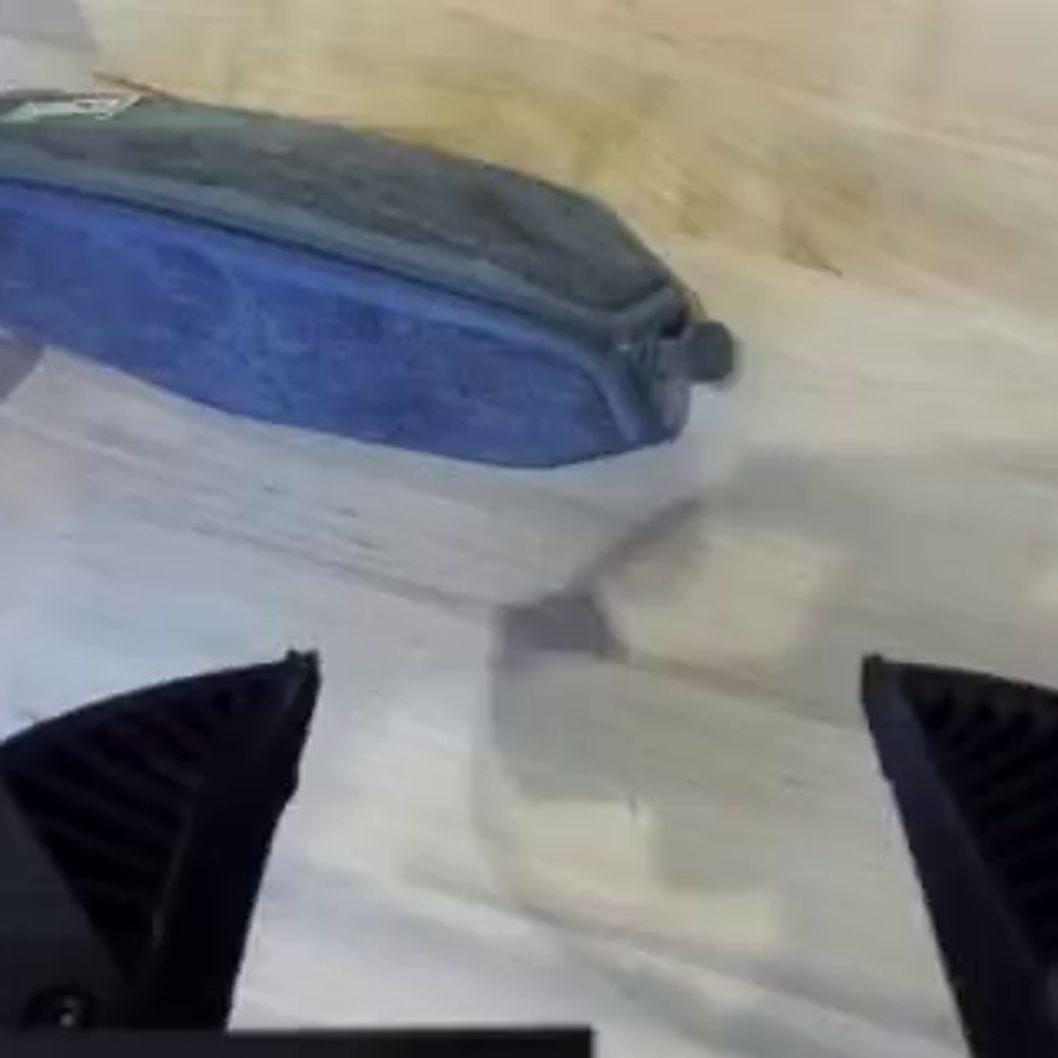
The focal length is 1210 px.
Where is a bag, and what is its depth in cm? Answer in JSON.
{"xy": [339, 280], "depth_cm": 31.3}
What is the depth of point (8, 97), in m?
0.390
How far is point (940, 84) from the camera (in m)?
0.378
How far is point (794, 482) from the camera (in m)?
0.387
